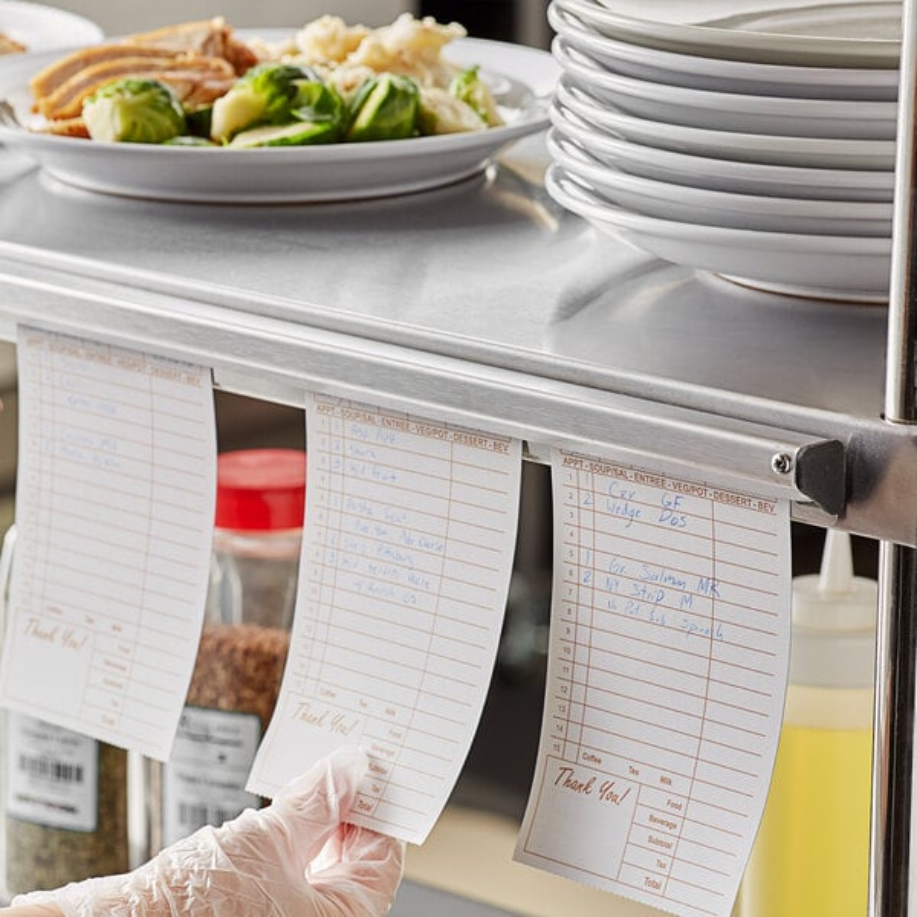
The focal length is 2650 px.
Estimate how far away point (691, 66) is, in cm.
97.9
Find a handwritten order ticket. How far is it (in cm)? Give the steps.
Location: (396, 607)
Opposite edges: (369, 824), (417, 421)
Size in the image = √((417 - 369)² + (824 - 421)²) = 406 px
Real size ≈ 17.3 cm
Distance from the camera = focal length × real size / size in the image = 2650 × 17.3 / 406 = 112.9 cm
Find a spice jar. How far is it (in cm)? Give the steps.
Location: (237, 642)
Opposite edges: (191, 832), (277, 450)
Size in the image = √((277 - 191)² + (832 - 450)²) = 392 px
Real size ≈ 20.8 cm
Distance from the camera = focal length × real size / size in the image = 2650 × 20.8 / 392 = 140.6 cm
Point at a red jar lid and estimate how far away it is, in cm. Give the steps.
Location: (260, 489)
Opposite edges: (217, 499), (304, 480)
Size in the image = √((304 - 217)² + (499 - 480)²) = 89 px
Real size ≈ 4.7 cm
Distance from the camera = focal length × real size / size in the image = 2650 × 4.7 / 89 = 139.9 cm
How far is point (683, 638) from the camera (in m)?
1.04
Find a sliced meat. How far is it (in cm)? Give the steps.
Location: (121, 71)
Opposite edges: (38, 101), (222, 58)
Size in the image = √((222 - 38)² + (101 - 58)²) = 189 px
Real size ≈ 9.1 cm
Distance from the camera = focal length × real size / size in the image = 2650 × 9.1 / 189 = 127.6 cm
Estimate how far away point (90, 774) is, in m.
1.47
